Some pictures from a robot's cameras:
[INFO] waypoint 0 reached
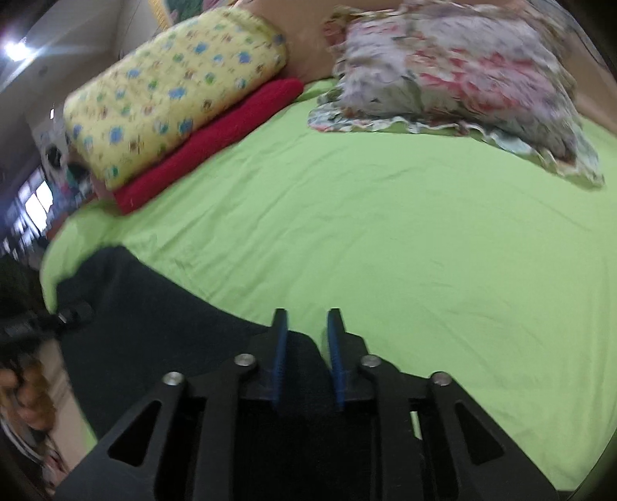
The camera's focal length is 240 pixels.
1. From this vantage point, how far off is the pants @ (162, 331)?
~0.134 m
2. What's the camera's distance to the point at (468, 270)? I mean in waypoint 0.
~0.124 m
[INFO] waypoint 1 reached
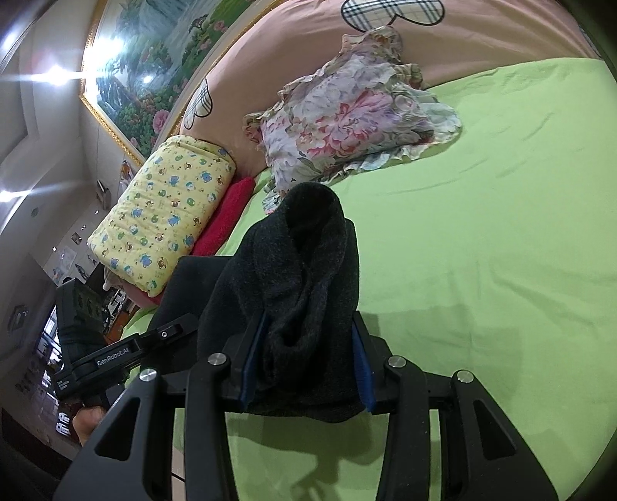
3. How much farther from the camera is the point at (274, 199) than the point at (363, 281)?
~0.304 m
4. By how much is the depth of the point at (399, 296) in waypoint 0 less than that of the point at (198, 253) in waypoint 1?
0.450 m
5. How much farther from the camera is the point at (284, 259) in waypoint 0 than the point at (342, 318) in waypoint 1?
0.068 m
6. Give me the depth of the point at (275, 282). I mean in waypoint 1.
~0.108 m
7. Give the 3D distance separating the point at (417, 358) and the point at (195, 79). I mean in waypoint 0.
~0.514 m
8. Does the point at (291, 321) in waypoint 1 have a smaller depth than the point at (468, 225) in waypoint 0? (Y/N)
Y
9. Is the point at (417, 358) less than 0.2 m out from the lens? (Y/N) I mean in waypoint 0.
Y
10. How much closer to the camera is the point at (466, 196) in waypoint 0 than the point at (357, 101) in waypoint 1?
0.184 m
